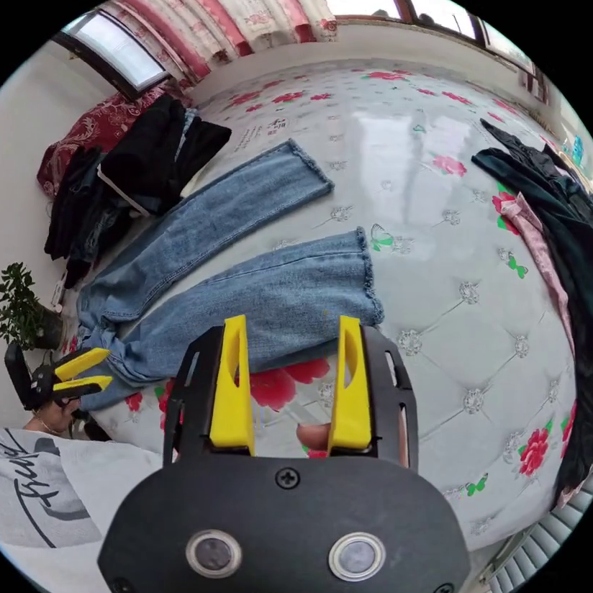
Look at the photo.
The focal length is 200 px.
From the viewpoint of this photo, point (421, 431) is 19 cm away.
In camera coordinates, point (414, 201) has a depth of 31 cm.
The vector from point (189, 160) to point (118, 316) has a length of 48 cm.
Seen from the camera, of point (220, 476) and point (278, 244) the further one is point (278, 244).
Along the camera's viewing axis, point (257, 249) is 35 cm out.
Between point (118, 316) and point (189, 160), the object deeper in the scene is point (189, 160).
